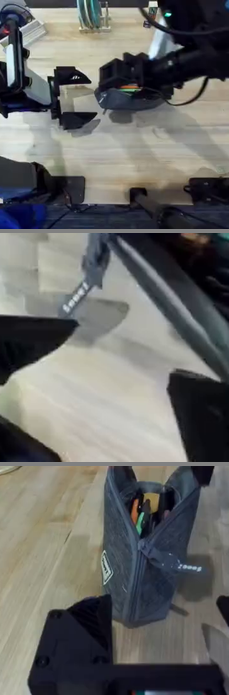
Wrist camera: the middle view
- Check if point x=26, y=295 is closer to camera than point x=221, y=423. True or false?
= false
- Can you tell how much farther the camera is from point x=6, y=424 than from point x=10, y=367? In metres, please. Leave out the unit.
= 0.160
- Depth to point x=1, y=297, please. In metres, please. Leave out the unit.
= 0.422
